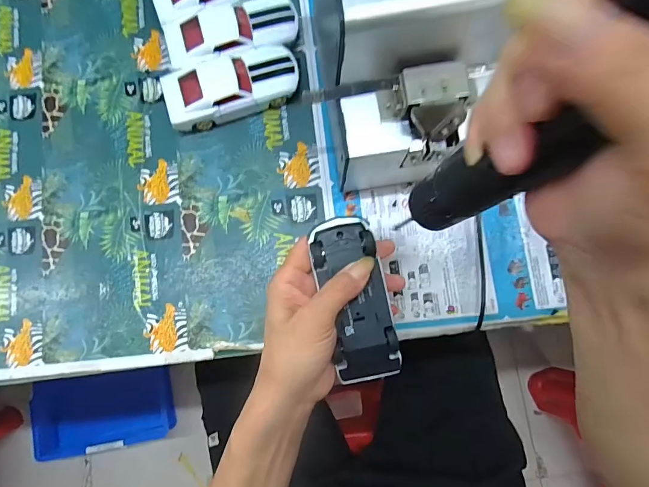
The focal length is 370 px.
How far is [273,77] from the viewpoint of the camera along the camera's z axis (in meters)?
0.367

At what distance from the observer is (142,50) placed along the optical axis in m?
0.390

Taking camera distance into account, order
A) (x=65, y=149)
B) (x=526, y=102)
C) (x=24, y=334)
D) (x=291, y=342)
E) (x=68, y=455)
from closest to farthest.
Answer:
(x=526, y=102), (x=291, y=342), (x=24, y=334), (x=65, y=149), (x=68, y=455)

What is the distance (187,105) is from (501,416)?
531mm

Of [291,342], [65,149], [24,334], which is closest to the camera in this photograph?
[291,342]

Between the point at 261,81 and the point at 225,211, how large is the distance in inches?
5.07

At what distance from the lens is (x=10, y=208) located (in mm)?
352

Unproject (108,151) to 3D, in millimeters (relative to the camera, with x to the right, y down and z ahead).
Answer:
(-221, -93, 366)

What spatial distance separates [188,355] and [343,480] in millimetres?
250

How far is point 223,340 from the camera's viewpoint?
1.091 feet

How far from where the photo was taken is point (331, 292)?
0.269m

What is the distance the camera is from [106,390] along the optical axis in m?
0.995

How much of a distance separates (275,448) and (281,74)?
0.333 metres

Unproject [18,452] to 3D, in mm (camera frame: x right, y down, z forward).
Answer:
(-871, 595, 943)

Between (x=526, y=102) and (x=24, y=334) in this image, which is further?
(x=24, y=334)

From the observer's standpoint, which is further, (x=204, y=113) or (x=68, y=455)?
(x=68, y=455)

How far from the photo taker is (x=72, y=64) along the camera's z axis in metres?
0.386

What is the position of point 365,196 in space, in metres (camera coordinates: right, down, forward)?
(0.038, -0.044, 0.367)

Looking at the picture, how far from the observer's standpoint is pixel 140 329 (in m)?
0.334

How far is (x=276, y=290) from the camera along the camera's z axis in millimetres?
284

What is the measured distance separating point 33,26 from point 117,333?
0.347 metres

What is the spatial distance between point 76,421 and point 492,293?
3.777 ft

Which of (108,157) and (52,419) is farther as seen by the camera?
(52,419)
